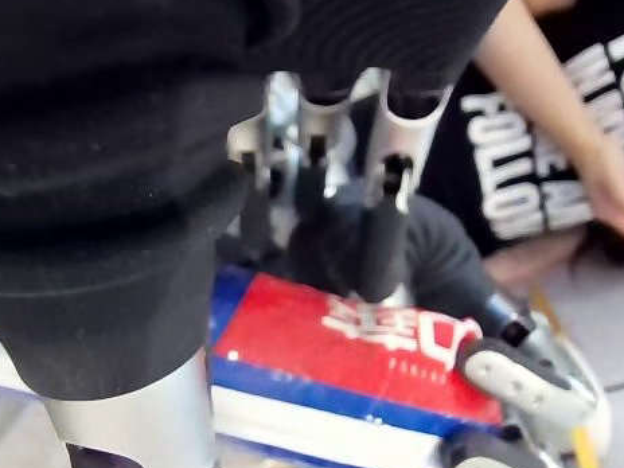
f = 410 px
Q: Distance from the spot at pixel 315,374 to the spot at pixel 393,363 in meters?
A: They're about 0.026 m apart.
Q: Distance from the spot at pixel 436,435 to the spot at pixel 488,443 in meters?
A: They're about 0.016 m apart.
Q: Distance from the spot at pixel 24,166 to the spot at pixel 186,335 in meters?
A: They're about 0.044 m apart.
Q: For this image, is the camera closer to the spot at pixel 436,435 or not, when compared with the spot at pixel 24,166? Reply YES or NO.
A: NO
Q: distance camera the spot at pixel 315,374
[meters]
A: Looks like 0.126 m.
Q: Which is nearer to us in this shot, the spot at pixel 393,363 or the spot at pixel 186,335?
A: The spot at pixel 186,335, it seems.
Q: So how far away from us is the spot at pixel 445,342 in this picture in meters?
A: Maybe 0.139 m.
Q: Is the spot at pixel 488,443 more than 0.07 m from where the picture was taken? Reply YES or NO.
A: YES
